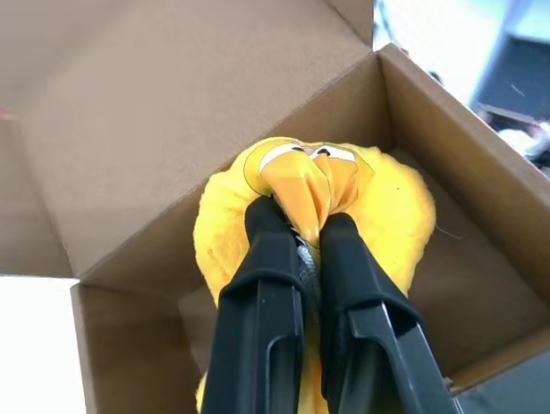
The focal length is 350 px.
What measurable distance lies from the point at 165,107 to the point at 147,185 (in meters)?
0.040

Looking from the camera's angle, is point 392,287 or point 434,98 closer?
point 392,287

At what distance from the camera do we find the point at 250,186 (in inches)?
4.27

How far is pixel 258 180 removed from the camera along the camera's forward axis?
106 mm

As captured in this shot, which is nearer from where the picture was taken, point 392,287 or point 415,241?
point 392,287

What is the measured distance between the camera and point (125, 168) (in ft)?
0.597

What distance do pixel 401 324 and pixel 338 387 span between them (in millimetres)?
17

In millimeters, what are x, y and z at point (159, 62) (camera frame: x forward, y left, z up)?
(186, 61, 77)

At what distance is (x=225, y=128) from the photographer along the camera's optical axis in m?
0.161

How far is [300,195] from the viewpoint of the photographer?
8.7 cm

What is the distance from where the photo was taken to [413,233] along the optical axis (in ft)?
0.356

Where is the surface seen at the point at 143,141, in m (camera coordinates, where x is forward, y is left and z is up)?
(0.180, 0.067, 0.034)

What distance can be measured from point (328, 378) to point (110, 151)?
16.9 centimetres

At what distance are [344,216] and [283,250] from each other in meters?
0.028

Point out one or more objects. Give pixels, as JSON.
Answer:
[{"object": "box", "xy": [454, 170]}]

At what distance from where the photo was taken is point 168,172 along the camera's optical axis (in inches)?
6.66

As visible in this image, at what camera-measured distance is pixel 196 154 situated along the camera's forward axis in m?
0.165

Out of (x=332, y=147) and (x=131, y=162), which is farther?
(x=131, y=162)
